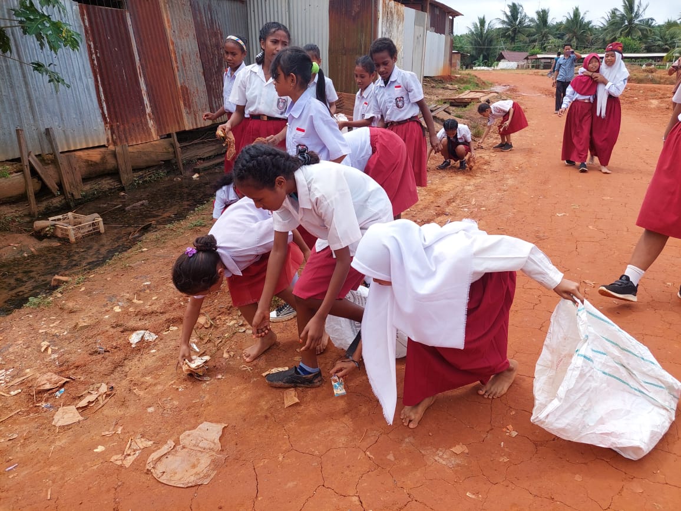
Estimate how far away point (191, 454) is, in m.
2.082
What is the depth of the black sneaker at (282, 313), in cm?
322.7
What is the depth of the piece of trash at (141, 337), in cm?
312.3
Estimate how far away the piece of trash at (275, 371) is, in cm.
268.2
